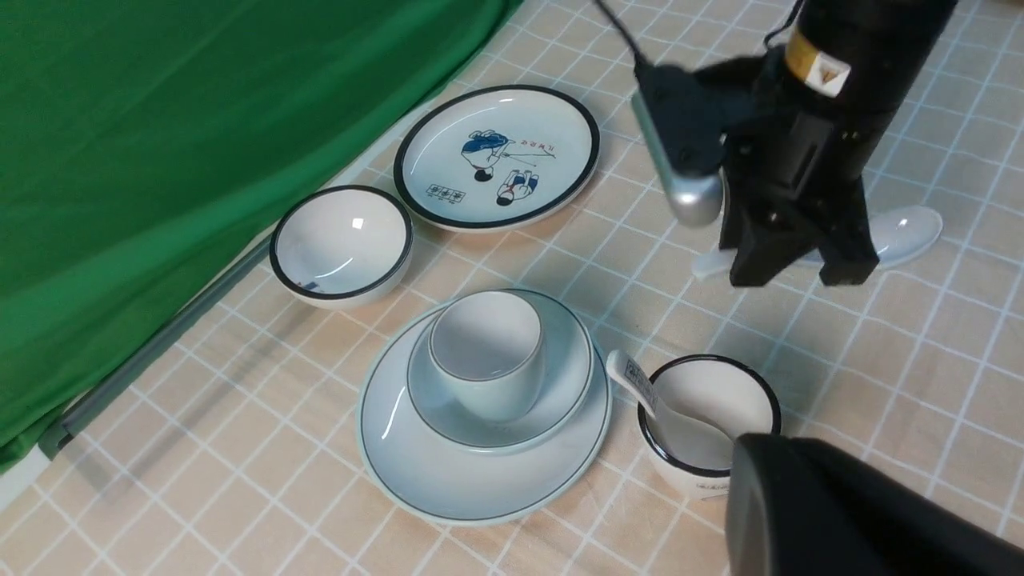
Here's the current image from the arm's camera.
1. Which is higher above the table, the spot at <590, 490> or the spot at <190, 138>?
The spot at <190, 138>.
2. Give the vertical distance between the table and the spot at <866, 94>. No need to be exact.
~24 centimetres.
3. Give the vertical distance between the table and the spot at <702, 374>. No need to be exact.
~6 centimetres.
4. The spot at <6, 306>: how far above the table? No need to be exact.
~10 centimetres.
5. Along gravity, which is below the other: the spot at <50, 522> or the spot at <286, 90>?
The spot at <50, 522>.
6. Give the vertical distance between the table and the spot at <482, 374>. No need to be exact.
~8 centimetres.
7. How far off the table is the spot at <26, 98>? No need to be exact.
~21 centimetres.
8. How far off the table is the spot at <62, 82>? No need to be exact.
~20 centimetres.
